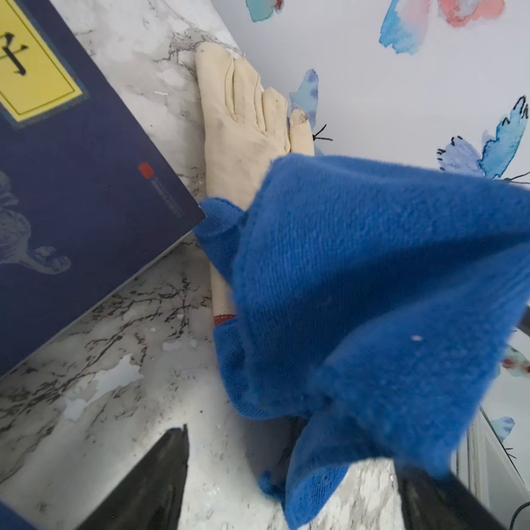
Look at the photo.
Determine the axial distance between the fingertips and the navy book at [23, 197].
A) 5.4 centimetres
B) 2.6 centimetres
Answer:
A
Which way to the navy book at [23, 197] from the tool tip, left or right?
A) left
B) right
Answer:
A
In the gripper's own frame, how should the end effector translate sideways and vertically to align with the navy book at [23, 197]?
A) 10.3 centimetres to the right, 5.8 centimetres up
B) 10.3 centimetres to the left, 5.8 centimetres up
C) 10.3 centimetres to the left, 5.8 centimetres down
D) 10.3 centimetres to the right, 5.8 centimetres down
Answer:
B
